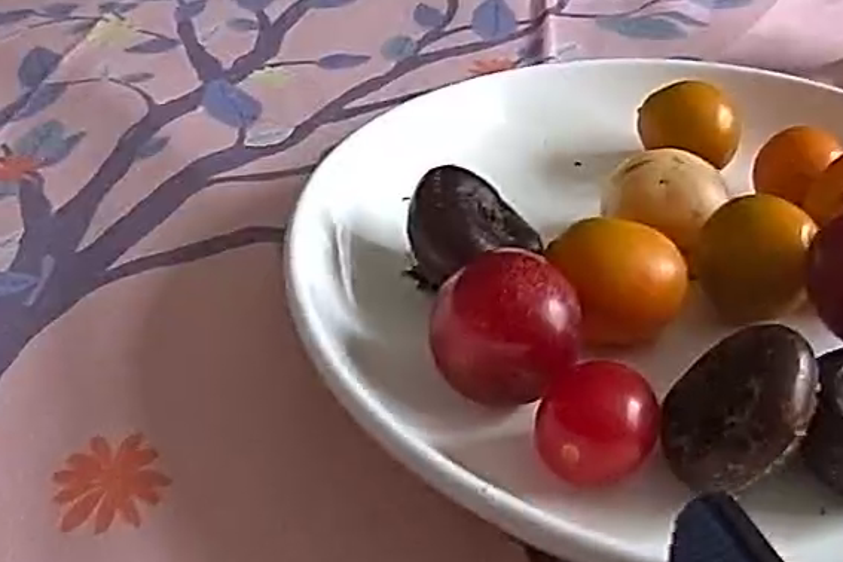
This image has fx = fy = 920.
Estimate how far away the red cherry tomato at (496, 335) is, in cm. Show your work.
Actual size: about 3.8 cm
Edge pixels: (449, 383), (560, 272)
Size in pixels = sqrt((560 - 449)^2 + (383 - 272)^2) = 157 px
Distance = focal length * actual size / size in pixels = 920 * 3.8 / 157 = 22.3 cm
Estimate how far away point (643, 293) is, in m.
0.23
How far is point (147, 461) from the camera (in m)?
0.23
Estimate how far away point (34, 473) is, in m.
0.23
